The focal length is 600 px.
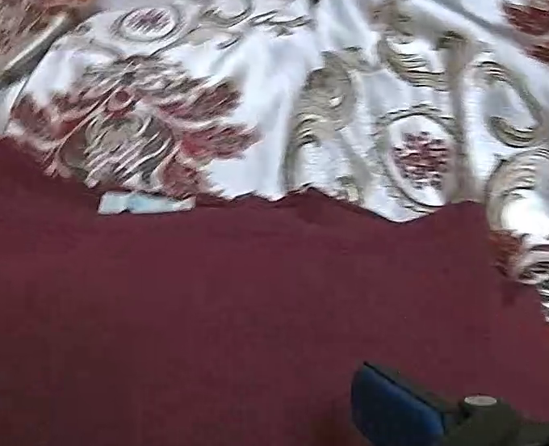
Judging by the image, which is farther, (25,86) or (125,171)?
(25,86)

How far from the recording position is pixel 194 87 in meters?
0.387

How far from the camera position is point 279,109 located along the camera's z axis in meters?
0.380

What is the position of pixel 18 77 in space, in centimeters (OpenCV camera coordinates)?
(-19.5, -11.4, 42.3)

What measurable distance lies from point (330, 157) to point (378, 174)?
0.103ft

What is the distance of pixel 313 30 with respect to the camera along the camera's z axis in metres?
0.438

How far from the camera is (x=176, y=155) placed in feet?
1.165

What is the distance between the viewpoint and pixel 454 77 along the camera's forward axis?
384mm

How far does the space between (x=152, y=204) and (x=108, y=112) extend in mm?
82

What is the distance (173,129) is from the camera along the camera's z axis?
364 mm

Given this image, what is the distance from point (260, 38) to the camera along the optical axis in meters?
0.435

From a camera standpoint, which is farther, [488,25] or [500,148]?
[488,25]

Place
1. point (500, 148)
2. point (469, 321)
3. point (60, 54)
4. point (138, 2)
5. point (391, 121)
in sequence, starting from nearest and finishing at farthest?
point (469, 321) → point (500, 148) → point (391, 121) → point (60, 54) → point (138, 2)

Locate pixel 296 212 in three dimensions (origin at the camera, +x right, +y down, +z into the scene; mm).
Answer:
(12, -5, 311)

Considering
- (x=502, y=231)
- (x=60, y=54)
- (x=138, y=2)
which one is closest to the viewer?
(x=502, y=231)

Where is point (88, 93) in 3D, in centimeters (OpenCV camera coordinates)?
(-12.5, -8.9, 38.8)

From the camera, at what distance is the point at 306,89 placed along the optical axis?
0.387 metres

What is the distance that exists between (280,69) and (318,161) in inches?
3.39

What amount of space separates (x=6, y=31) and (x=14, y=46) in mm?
39

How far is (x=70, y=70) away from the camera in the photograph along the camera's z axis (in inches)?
16.11

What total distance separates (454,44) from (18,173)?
0.996 ft

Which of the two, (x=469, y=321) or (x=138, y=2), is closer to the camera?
(x=469, y=321)

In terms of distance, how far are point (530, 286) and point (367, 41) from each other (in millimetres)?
244
